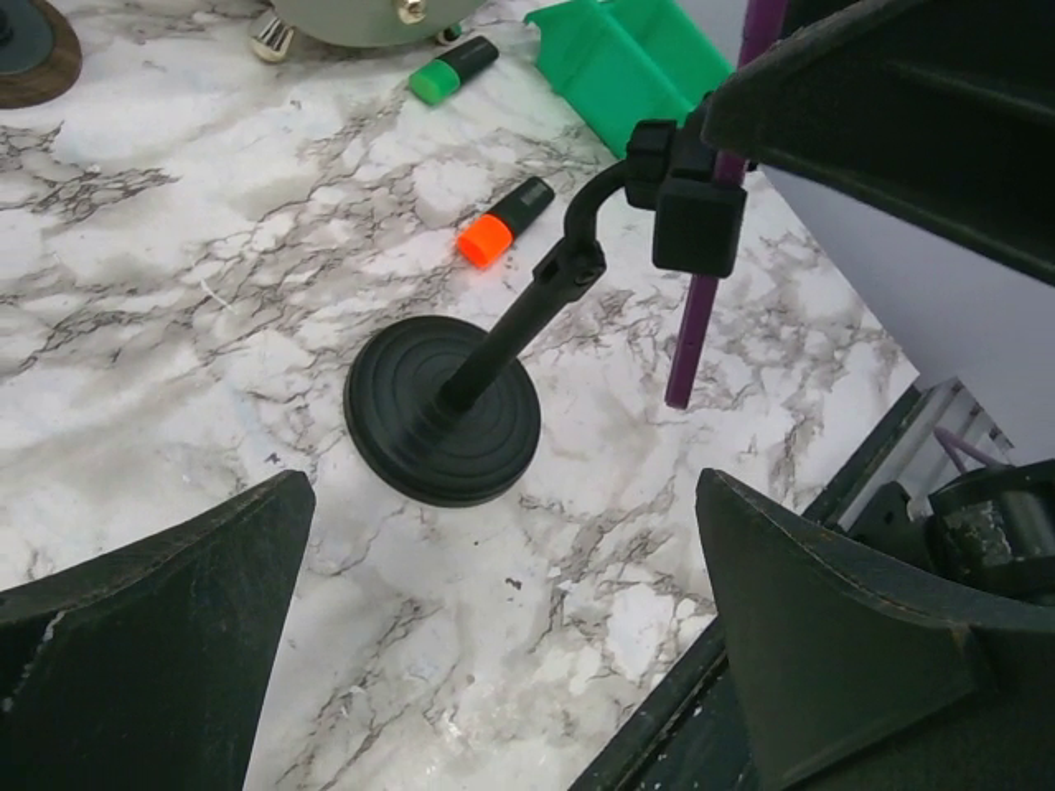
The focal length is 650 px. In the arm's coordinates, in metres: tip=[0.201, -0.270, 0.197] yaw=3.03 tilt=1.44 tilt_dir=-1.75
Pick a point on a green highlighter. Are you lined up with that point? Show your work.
Green highlighter: pixel (455, 66)
Where the gripper would land if lowered straight down: (328, 637)
Gap right in the picture ≈ 0.019 m
Gap up in the picture ≈ 0.407 m
Picture right, in the arm's axes = (cos(yaw), sin(yaw)) = (cos(3.03), sin(3.03)) = (-0.994, 0.111)
Picture up, in the arm's axes = (-sin(yaw), cos(yaw)) = (-0.111, -0.994)
Move = gap right · picture right + gap up · picture up = 0.019 · (-0.994, 0.111) + 0.407 · (-0.111, -0.994) = (-0.064, -0.402) m
Target = tip + move = (0.201, -0.270) + (-0.064, -0.402) = (0.137, -0.672) m
Length of the move = √((-0.064)² + (-0.402)²) = 0.407 m
Lined up (within 0.02 m)? 0.407 ≥ 0.02, so no
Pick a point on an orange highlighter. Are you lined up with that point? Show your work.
Orange highlighter: pixel (488, 238)
Where the gripper would land if lowered straight down: (328, 637)
Gap right in the picture ≈ 0.055 m
Gap up in the picture ≈ 0.251 m
Picture right, in the arm's axes = (cos(yaw), sin(yaw)) = (cos(3.03), sin(3.03)) = (-0.994, 0.111)
Picture up, in the arm's axes = (-sin(yaw), cos(yaw)) = (-0.111, -0.994)
Move = gap right · picture right + gap up · picture up = 0.055 · (-0.994, 0.111) + 0.251 · (-0.111, -0.994) = (-0.083, -0.243) m
Target = tip + move = (0.201, -0.270) + (-0.083, -0.243) = (0.118, -0.513) m
Length of the move = √((-0.083)² + (-0.243)²) = 0.257 m
Lined up (within 0.02 m)? 0.257 ≥ 0.02, so no
